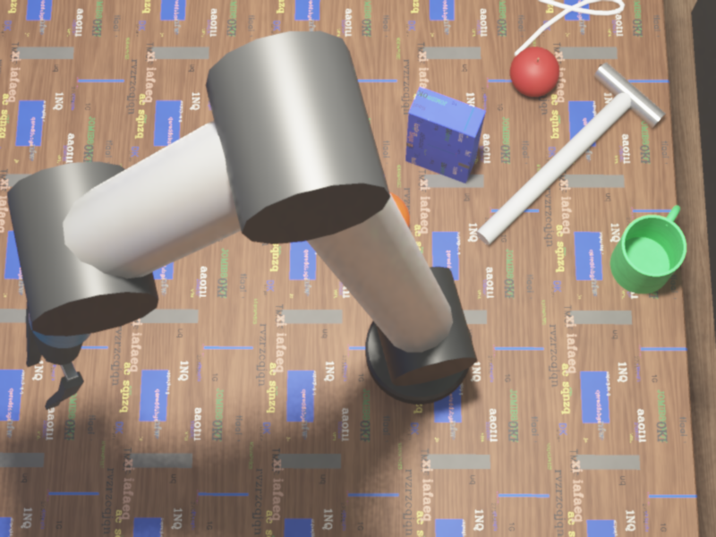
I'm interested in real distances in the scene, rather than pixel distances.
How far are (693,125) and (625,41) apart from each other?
0.990 metres

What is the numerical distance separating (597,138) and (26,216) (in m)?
0.950

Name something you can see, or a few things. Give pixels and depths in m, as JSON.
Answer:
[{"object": "hammer", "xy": [575, 147], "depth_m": 1.774}, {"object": "box", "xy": [443, 134], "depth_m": 1.657}]

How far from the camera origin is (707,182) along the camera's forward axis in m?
2.708

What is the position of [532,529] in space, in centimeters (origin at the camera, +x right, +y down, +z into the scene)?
(22.3, 33.2, 165.6)

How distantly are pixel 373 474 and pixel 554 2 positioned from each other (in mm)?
719

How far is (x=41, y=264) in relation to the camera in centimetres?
105.0

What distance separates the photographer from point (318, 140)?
868 mm

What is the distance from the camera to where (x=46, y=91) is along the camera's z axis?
1833 millimetres

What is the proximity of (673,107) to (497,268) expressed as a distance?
3.919 feet

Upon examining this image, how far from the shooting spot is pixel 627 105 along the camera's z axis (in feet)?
5.891

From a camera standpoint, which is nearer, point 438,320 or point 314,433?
point 438,320

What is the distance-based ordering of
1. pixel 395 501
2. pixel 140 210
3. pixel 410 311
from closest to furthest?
pixel 140 210 → pixel 410 311 → pixel 395 501

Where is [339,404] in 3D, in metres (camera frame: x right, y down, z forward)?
(-0.024, 0.177, 1.704)

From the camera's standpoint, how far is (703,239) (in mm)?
2705

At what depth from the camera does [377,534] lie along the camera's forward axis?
5.434 ft

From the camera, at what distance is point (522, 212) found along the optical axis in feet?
5.779

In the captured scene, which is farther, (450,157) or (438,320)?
(450,157)
